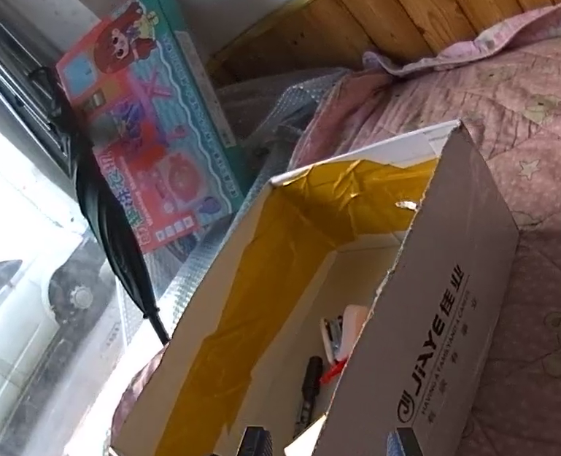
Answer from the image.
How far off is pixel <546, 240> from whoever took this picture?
32.1 centimeters.
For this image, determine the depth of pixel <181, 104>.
78.8 centimeters.
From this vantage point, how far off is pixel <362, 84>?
71.1 centimeters.
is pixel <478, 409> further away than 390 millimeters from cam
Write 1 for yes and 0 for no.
0
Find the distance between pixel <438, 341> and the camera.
24.3 centimeters.
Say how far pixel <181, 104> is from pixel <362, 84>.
31.8 centimeters.
